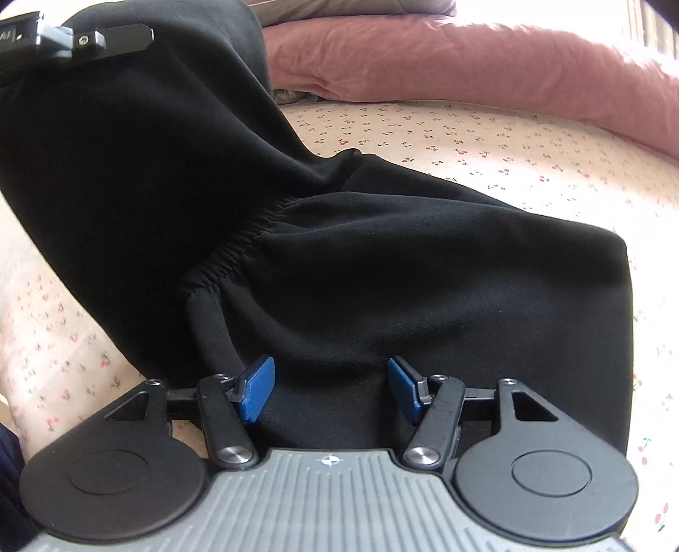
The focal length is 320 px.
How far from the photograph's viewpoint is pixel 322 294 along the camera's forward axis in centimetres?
17.5

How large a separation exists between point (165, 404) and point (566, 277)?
0.622 ft

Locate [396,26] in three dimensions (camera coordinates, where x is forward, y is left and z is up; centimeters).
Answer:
(38.7, -11.0, 44.5)

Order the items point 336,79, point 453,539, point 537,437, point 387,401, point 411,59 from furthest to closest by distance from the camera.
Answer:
point 336,79 > point 411,59 > point 387,401 > point 537,437 > point 453,539

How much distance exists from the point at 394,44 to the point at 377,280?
17.78 inches

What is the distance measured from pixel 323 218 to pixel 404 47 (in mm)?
403

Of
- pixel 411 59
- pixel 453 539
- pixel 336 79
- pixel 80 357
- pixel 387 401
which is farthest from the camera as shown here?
pixel 336 79

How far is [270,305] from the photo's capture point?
0.177 m

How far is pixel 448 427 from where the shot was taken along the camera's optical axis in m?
0.067

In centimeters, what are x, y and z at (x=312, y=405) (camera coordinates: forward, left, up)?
(13.7, 0.9, -5.2)

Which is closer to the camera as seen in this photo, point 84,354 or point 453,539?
point 453,539

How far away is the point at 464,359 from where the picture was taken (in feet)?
0.447

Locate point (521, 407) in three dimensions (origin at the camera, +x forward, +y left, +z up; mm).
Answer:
(75, -55, -34)

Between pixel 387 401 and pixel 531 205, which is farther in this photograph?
pixel 531 205

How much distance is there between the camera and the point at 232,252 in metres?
0.195

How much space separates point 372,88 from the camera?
45.8cm

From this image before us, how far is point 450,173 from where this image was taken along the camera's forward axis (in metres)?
0.285

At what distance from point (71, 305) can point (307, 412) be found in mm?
316

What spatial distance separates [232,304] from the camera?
176 millimetres

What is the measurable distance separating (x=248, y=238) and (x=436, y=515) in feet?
0.623

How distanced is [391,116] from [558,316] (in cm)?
40.7

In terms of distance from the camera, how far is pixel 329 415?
0.133 meters
